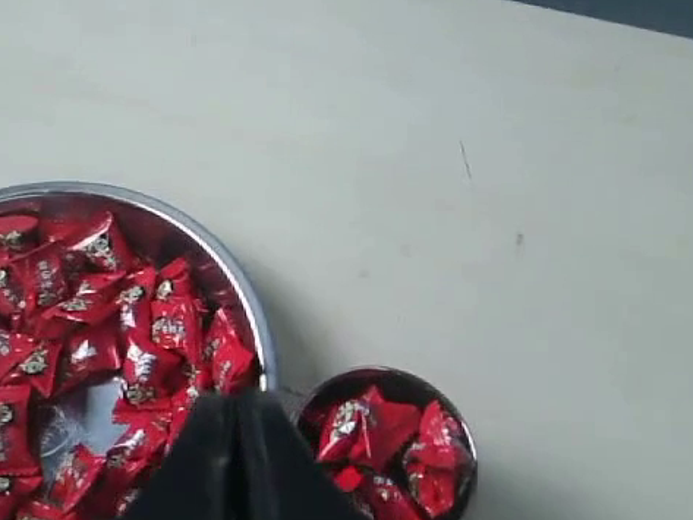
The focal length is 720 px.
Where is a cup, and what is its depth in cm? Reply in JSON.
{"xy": [468, 447], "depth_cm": 24.9}
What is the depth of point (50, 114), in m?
0.461
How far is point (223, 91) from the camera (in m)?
0.457
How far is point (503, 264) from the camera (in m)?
0.375
